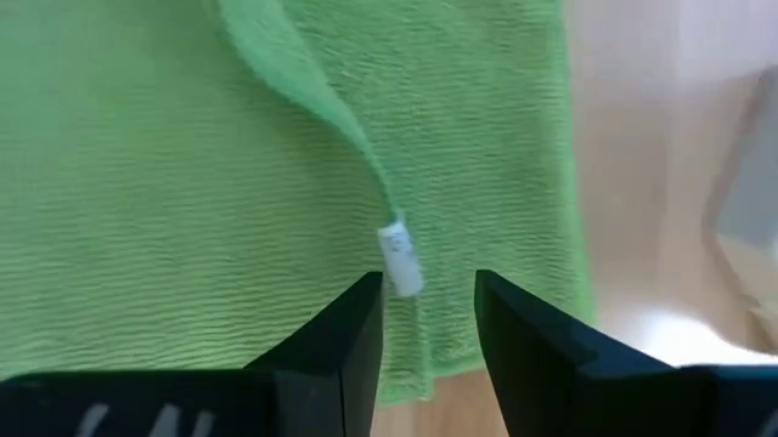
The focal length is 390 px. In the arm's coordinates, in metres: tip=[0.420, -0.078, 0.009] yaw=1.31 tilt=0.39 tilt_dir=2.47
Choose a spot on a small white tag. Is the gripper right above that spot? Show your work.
Small white tag: at (399, 257)
Where the gripper would land: (423, 283)
Gap right in the image ~ -0.007 m
Gap up in the image ~ 0.008 m
Image right, in the arm's axes = (cos(yaw), sin(yaw)) = (cos(1.31), sin(1.31)) = (0.258, 0.966)
Image up, in the arm's axes = (-sin(yaw), cos(yaw)) = (-0.966, 0.258)
Move = gap right * image right + gap up * image up = -0.007 * (0.258, 0.966) + 0.008 * (-0.966, 0.258) = (-0.010, -0.005) m
New position = tip + move = (0.420, -0.078) + (-0.010, -0.005) = (0.410, -0.083) m
Length of the move = sqrt((-0.010)**2 + (-0.005)**2) = 0.011 m
Lined up (within 0.02 m)? 0.011 < 0.02, so yes
